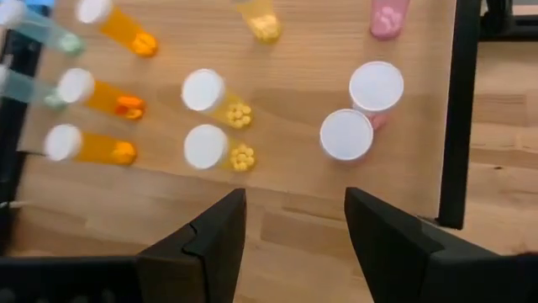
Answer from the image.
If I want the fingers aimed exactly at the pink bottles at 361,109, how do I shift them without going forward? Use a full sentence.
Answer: Lining up the fingers on the pink bottles at 361,109 means moving them 3.4 cm right and 2.7 cm up.
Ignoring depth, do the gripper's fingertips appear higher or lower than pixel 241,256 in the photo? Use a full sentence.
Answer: The gripper's fingertips are higher in the photo.
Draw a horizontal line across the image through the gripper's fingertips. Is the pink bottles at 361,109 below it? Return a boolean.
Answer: False.
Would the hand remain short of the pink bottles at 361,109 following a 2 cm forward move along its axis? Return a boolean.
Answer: true
